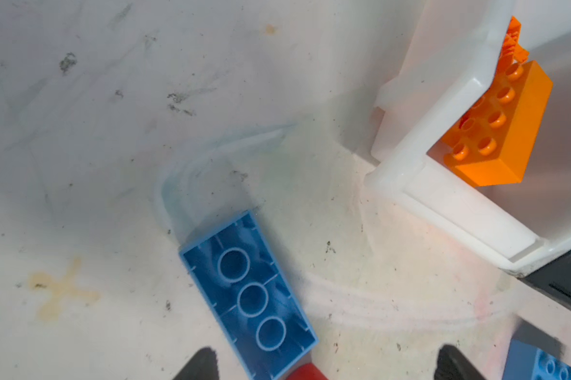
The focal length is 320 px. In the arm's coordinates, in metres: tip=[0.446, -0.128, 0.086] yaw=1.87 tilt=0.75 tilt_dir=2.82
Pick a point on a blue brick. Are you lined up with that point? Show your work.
Blue brick: pixel (250, 299)
Where the gripper would land if it went straight down: (270, 307)
Error right in the image ~ -0.008 m
Error up in the image ~ 0.004 m
Image right, in the arm's axes = (cos(yaw), sin(yaw)) = (cos(1.87), sin(1.87)) = (-0.295, 0.956)
Image up, in the arm's axes = (-sin(yaw), cos(yaw)) = (-0.956, -0.295)
Move = error right * image right + error up * image up = -0.008 * (-0.295, 0.956) + 0.004 * (-0.956, -0.295) = (-0.001, -0.009) m
Target = tip + move = (0.446, -0.128) + (-0.001, -0.009) = (0.445, -0.137) m
Length of the move = sqrt((-0.001)**2 + (-0.009)**2) = 0.009 m
Lined up (within 0.02 m)? 0.009 < 0.02, so yes
